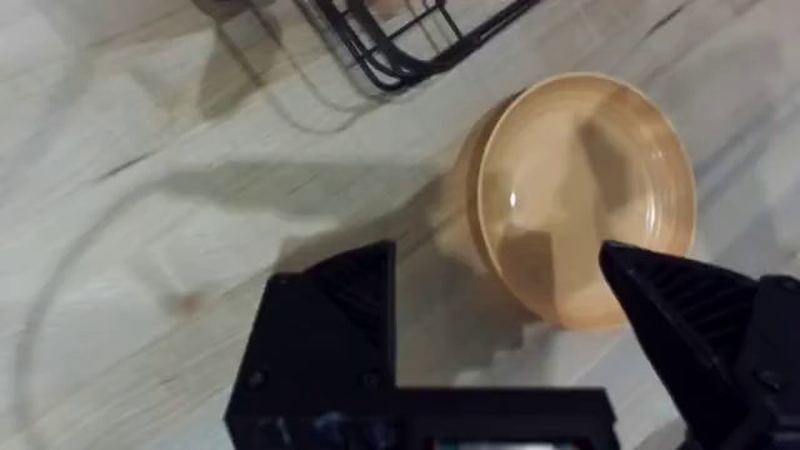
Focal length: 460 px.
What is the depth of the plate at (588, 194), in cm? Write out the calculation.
Actual size ≈ 17.4 cm
Edges: (509, 291), (646, 97)
Apparent size = sqrt((646 - 509)^2 + (291 - 97)^2) = 237 px
Depth = focal length * actual size / apparent size = 460 * 17.4 / 237 = 33.8 cm
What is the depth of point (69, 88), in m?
0.253
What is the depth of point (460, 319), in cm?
30.7
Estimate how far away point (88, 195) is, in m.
0.252
